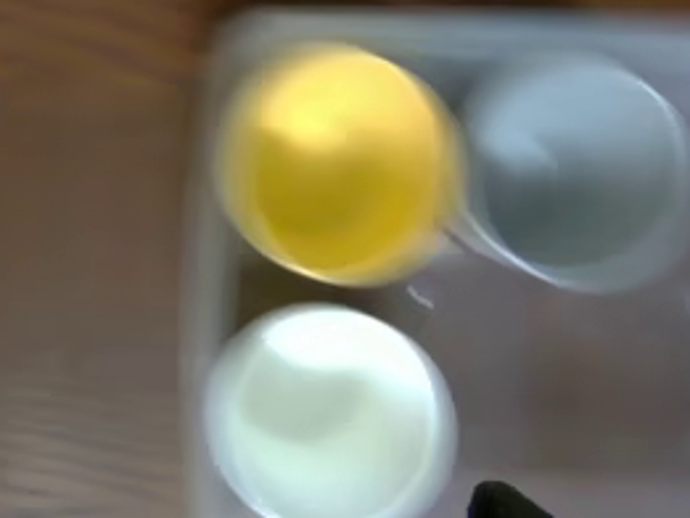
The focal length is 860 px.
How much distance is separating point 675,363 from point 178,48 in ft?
0.849

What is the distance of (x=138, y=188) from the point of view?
0.364 meters

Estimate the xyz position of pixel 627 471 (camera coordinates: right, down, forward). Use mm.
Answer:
(121, 93, 409)

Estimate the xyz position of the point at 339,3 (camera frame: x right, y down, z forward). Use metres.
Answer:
(-0.003, -0.112, 0.379)

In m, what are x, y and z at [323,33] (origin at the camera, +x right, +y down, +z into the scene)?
(-0.008, -0.075, 0.287)

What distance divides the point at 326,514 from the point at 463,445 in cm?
11.5

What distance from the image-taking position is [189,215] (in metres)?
0.369

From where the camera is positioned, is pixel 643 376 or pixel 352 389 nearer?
pixel 352 389

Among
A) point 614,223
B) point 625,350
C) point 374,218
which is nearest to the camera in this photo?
point 374,218

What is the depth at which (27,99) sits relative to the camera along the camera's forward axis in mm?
354

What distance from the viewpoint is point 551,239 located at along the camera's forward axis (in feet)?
1.117

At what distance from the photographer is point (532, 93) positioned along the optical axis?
312mm

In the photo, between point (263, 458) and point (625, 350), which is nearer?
point (263, 458)

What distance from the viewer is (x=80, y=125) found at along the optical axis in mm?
358

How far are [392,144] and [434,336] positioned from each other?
0.365 ft

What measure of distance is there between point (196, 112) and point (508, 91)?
0.444 ft

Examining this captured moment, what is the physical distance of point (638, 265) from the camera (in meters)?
0.318

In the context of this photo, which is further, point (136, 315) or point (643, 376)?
point (643, 376)

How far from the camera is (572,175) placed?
0.364 m

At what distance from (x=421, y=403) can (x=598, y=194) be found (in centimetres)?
11.7

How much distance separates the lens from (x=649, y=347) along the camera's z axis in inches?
16.11

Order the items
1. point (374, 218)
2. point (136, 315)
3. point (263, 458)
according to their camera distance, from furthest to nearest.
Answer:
point (136, 315)
point (374, 218)
point (263, 458)

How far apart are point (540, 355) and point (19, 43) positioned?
0.871 ft
